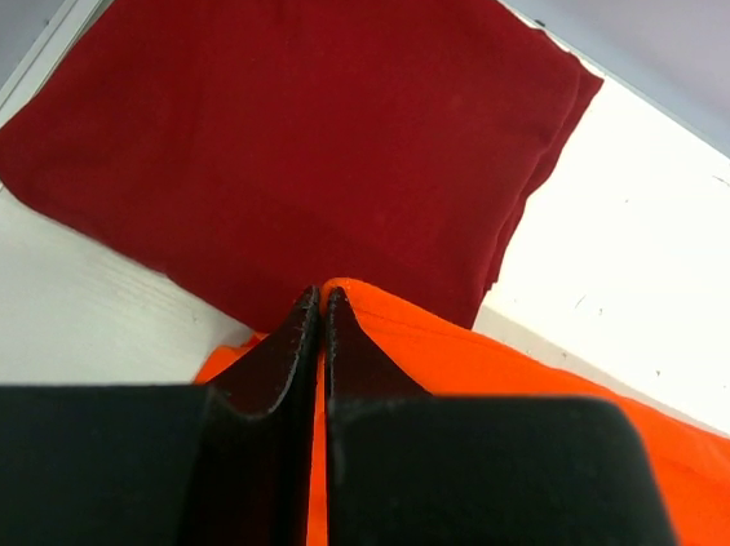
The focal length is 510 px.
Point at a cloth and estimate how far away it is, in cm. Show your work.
Location: (297, 107)
Endpoints: (107, 10), (512, 229)
Apparent span = √((512 − 107)² + (229 − 10)²) = 460 px
Actual span ≈ 22.2 cm
Distance = focal length × actual span ÷ apparent span = 510 × 22.2 ÷ 460 = 24.6 cm
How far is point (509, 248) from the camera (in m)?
0.294
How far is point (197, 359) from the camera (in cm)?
23.7
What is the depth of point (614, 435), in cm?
3.8
